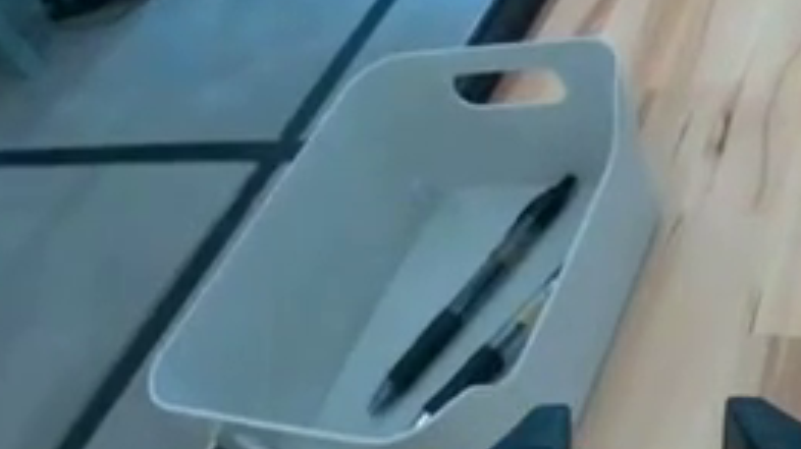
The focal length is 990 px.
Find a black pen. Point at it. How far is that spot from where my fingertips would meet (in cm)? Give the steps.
Where the fingertips would meet: at (643, 446), depth ≈ 11.0 cm
Black pen: at (536, 215), depth ≈ 45.9 cm
Ahead = object depth - fingertip depth = 45.9 - 11.0 = 34.9 cm
Right of the fingertips ≈ -1.7 cm
Down from the fingertips ≈ -4.6 cm
Total distance = √(ahead² + right² + down²) = √(34.9² + (-1.7)² + (-4.6)²) = 35.2 cm
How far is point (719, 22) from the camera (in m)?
0.522
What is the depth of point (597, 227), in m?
0.380
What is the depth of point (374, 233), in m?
0.468
